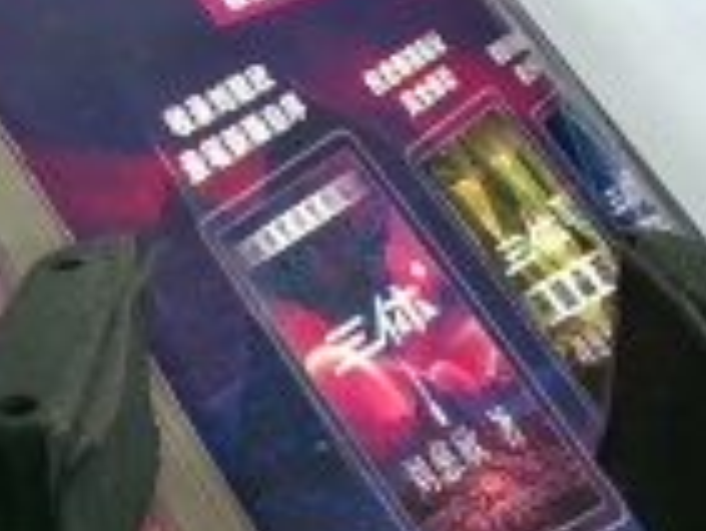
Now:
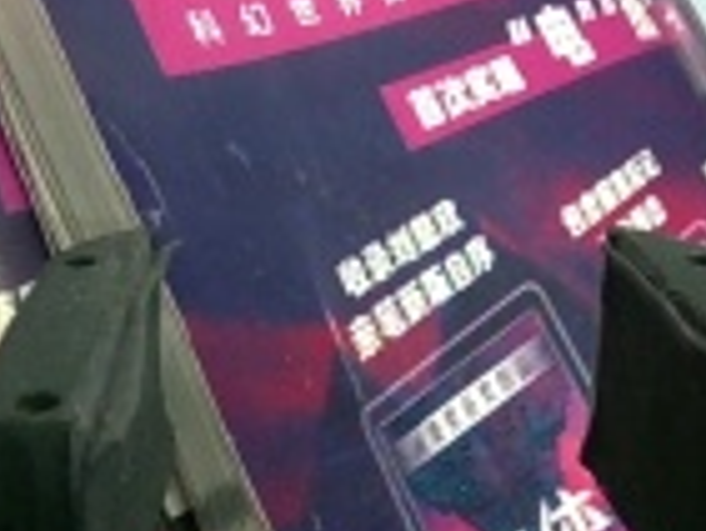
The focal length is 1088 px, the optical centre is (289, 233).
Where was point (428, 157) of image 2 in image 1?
[236, 31]
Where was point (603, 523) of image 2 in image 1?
[431, 312]
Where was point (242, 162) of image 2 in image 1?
[67, 31]
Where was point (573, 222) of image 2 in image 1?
[374, 84]
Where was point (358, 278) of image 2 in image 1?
[182, 122]
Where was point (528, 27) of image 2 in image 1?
out of view
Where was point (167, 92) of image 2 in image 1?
out of view
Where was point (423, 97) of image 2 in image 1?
out of view
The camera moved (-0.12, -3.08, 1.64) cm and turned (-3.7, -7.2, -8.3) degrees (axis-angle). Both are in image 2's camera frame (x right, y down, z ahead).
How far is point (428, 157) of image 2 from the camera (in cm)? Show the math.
Match in image 1: (236, 31)
Lens distortion: small
Corrected for the turn = (236, 31) rotated by (3.7, 7.2, 8.3) degrees = (408, -39)
Parallax in y = -39 − 157 = -196 px
Pixels from centre = -39 − 233 = -272 px
Depth = (focal length × move down − pixels from centre × move ahead) / parallax = (1088 × (-3.08) − (-272) × 1.64) / (-196) = (-3351.04 − (-446.08)) / (-196) = -2904.96 / (-196) = 14.8 cm
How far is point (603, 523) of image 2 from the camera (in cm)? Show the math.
Match in image 1: (431, 312)
Lens distortion: small
Corrected for the turn = (431, 312) rotated by (3.7, 7.2, 8.3) degrees = (564, 273)
Parallax in y = 273 − 523 = -250 px
Pixels from centre = 273 − 233 = 40 px
Depth = (focal length × move down − pixels from centre × move ahead) / parallax = (1088 × (-3.08) − 40 × 1.64) / (-250) = (-3351.04 − 65.6) / (-250) = -3416.64 / (-250) = 13.7 cm
